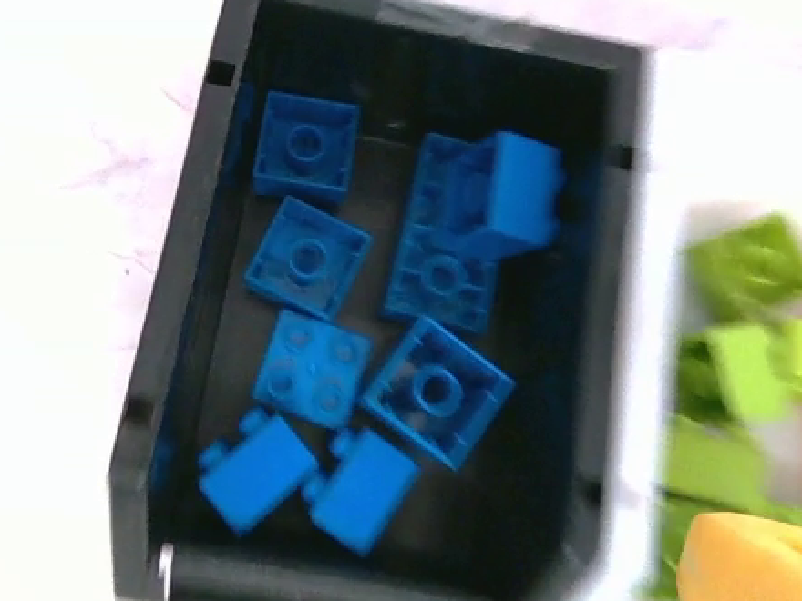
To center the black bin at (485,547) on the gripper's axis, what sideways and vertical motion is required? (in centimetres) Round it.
The alignment correction needed for the black bin at (485,547) in the gripper's own frame is 5 cm to the right and 10 cm down.
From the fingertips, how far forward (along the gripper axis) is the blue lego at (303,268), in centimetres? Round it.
Something like 15 cm.
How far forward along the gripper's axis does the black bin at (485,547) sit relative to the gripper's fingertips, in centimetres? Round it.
10 cm.
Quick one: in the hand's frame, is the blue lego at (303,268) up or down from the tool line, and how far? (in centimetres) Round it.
For the arm to point straight at the blue lego at (303,268), its up/down shift in the gripper's frame is 3 cm down.
